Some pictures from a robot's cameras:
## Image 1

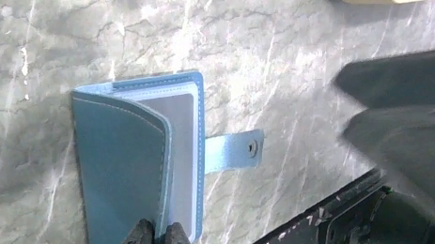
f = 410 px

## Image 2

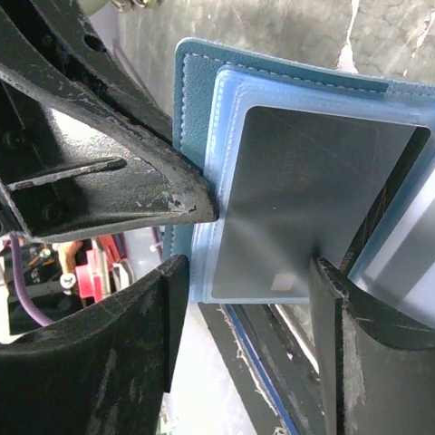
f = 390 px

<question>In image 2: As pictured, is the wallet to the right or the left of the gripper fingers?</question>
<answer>right</answer>
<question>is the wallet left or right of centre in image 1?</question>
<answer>left</answer>
